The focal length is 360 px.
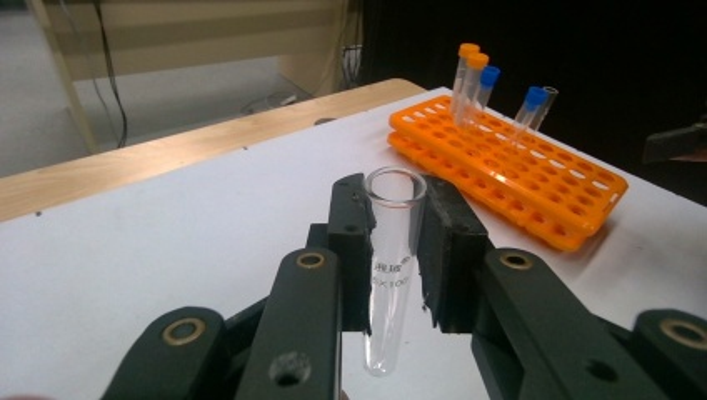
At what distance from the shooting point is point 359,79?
1.57 m

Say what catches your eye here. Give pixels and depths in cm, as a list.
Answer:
- orange rack (517, 167): 37.8 cm

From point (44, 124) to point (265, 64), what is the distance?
48.07 inches

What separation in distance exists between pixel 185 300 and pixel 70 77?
1.37 meters

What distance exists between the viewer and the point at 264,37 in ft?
5.16

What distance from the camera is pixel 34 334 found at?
9.12 inches

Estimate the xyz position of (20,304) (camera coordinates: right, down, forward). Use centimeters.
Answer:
(-22.8, 7.1, 24.6)

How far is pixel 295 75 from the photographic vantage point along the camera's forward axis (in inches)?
83.26

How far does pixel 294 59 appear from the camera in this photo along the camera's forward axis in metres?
2.05

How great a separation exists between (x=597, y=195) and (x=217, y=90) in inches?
78.78

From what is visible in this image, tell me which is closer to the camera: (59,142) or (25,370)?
(25,370)

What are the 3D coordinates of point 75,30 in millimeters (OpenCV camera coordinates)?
(-874, -534, 1131)

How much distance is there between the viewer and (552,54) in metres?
1.00

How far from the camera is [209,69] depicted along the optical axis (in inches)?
85.58

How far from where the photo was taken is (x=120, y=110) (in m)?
1.40

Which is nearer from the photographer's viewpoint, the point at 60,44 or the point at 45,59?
the point at 60,44

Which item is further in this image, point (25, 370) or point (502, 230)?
point (502, 230)

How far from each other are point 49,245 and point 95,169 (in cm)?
13.4
